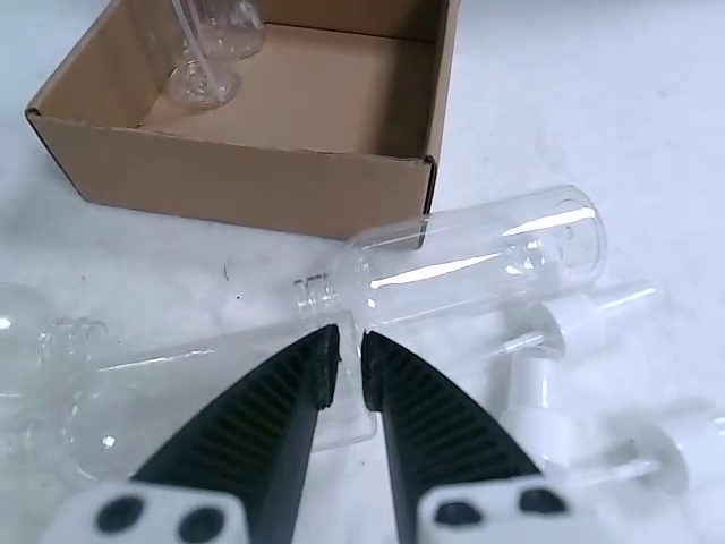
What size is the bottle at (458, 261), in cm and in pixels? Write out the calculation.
Actual size ≈ 13.8 cm
Endpoints: (295, 297), (603, 231)
Apparent size = √((603 - 295)² + (297 - 231)²) = 315 px
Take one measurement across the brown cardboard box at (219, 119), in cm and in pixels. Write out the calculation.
Actual size ≈ 14.9 cm
Endpoints: (27, 119), (442, 119)
Apparent size = 442 - 27 = 415 px
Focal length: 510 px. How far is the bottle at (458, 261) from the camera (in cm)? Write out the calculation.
Depth = focal length · actual size / apparent size = 510 · 13.8 / 315 = 22.3 cm
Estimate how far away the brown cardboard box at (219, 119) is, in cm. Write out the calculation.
Depth = focal length · actual size / apparent size = 510 · 14.9 / 415 = 18.3 cm
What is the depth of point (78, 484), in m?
0.160
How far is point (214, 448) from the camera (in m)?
0.091
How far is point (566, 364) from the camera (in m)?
0.189
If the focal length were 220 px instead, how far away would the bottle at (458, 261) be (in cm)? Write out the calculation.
Depth = focal length · actual size / apparent size = 220 · 13.8 / 315 = 9.6 cm
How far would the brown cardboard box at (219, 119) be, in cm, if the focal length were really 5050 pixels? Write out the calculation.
Depth = focal length · actual size / apparent size = 5050 · 14.9 / 415 = 181.3 cm
